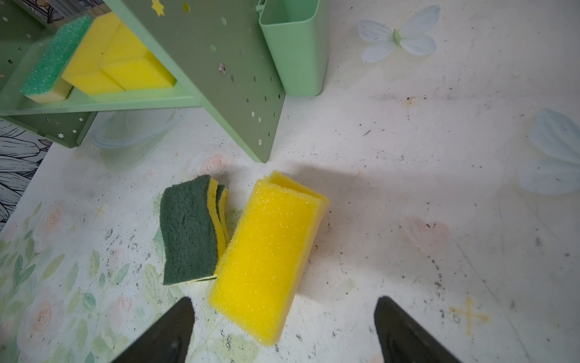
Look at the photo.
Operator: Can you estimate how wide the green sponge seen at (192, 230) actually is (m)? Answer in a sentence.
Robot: From the image, the width of the green sponge seen at (192, 230) is estimated at 0.075 metres.
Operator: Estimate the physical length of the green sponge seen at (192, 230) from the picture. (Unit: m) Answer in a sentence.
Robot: The actual length of the green sponge seen at (192, 230) is close to 0.110 metres.
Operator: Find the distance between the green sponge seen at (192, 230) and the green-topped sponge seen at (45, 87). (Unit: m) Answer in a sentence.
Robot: From the green sponge seen at (192, 230) to the green-topped sponge seen at (45, 87) it is 0.253 metres.
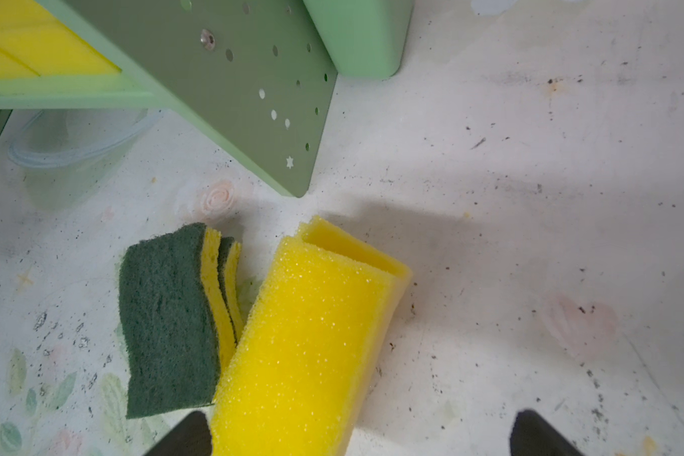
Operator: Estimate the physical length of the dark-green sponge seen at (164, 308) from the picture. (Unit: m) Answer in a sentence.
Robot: The actual length of the dark-green sponge seen at (164, 308) is close to 0.109 metres.
